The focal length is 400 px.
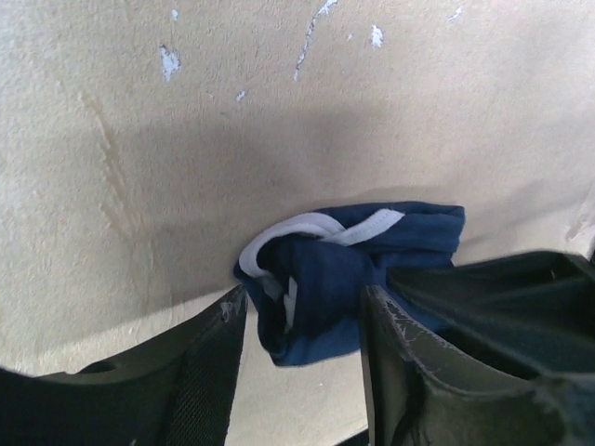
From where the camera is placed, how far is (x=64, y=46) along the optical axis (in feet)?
0.35

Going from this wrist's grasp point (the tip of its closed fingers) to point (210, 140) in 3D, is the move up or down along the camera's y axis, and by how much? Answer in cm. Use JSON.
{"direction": "up", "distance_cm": 5.3}

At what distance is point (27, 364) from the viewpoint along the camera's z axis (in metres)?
0.14

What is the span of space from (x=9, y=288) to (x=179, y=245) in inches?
1.95

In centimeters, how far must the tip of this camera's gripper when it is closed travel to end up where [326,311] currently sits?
1.0

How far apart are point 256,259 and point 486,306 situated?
0.09m

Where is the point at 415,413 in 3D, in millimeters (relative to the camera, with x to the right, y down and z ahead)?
(23, 38, 77)

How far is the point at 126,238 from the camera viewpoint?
0.13 metres

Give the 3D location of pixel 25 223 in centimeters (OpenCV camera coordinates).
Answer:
(-7.7, 0.0, 12.0)

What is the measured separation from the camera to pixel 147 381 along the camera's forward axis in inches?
2.73

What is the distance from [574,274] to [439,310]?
0.06 m

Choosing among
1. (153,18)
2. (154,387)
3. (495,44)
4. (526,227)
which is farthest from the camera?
(526,227)

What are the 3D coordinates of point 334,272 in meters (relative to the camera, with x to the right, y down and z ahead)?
(0.014, 0.019, 0.153)

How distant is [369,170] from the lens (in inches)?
6.43

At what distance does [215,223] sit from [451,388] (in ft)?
0.34

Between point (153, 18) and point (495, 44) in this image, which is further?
point (495, 44)

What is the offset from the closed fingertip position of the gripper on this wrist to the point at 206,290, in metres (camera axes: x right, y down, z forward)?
(-0.040, -0.001, 0.008)

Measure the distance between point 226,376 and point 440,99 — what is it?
134mm

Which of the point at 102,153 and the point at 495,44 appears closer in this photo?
the point at 102,153

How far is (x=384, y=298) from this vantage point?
0.426 ft

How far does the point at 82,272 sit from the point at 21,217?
0.02 metres

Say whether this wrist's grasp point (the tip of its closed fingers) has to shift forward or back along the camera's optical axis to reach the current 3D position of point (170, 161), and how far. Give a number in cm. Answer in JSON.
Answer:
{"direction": "back", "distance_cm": 1.9}

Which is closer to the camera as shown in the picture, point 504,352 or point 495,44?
point 504,352

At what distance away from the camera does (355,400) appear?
23.4 cm

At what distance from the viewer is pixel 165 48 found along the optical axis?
0.12m

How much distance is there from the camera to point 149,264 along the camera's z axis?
0.464ft

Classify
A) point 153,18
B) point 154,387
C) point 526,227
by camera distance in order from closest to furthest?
point 154,387 < point 153,18 < point 526,227
